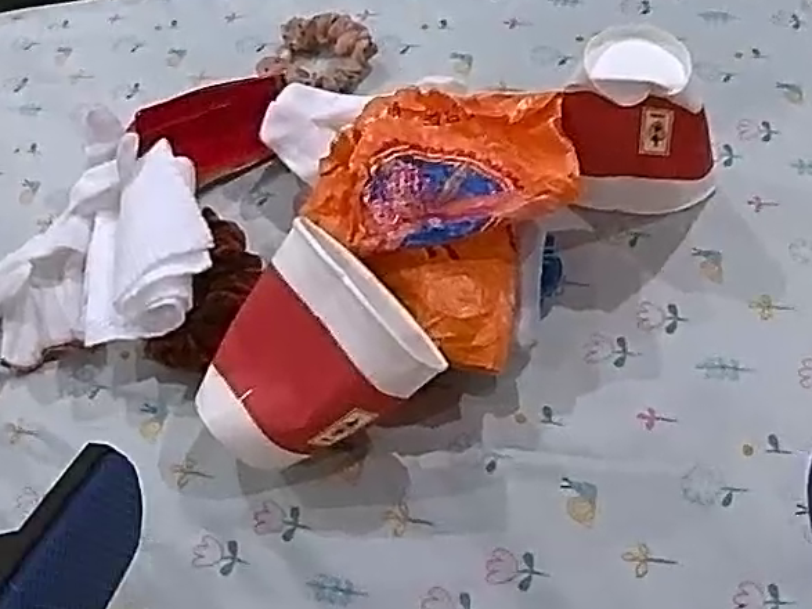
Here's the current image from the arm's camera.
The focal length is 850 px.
Prompt: Does a rightward nudge carry the white cloth near x=115, y=263 away from the centre or toward the centre of the image?
Response: Toward the centre

Prompt: Which half of the photo could you skip when looking for the white cloth near x=115, y=263, right or left?
Response: Right

